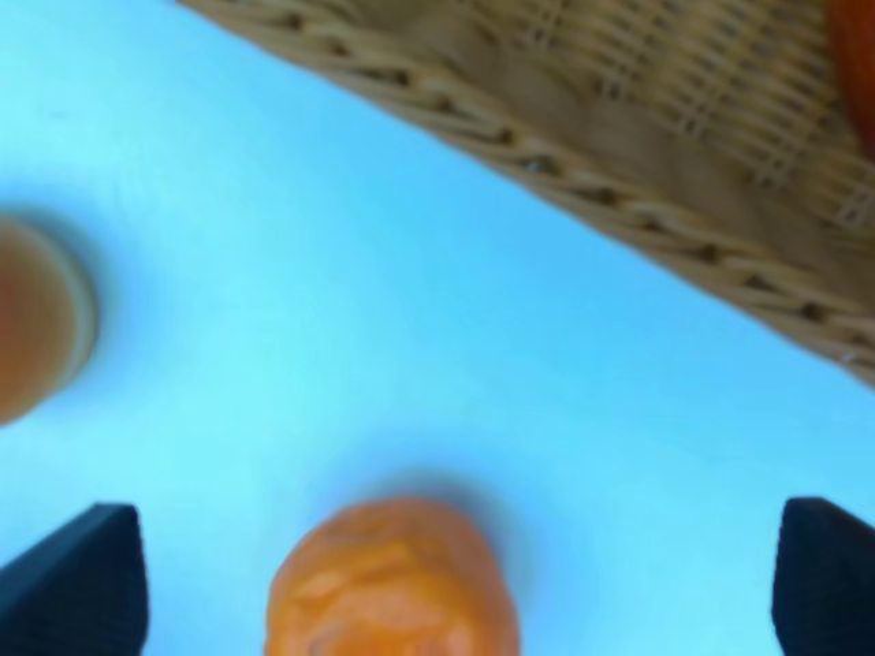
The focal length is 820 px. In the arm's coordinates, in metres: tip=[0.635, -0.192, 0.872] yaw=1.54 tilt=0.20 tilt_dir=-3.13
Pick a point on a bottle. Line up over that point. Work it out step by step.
Bottle: pixel (47, 299)
Spot straight below the gripper: (455, 347)
Error right in the image ≈ -0.113 m
Error up in the image ≈ 0.019 m
Image right, in the arm's axes = (cos(yaw), sin(yaw)) = (cos(1.54), sin(1.54)) = (0.031, 1.000)
Image up, in the arm's axes = (-sin(yaw), cos(yaw)) = (-1.000, 0.031)
Move = error right * image right + error up * image up = -0.113 * (0.031, 1.000) + 0.019 * (-1.000, 0.031) = (-0.023, -0.112) m
Goal = tip + move = (0.635, -0.192) + (-0.023, -0.112) = (0.612, -0.304) m
Distance to move = sqrt((-0.023)^2 + (-0.112)^2) = 0.114 m
Already lined up (within 0.02 m)? 0.114 >= 0.02, so no
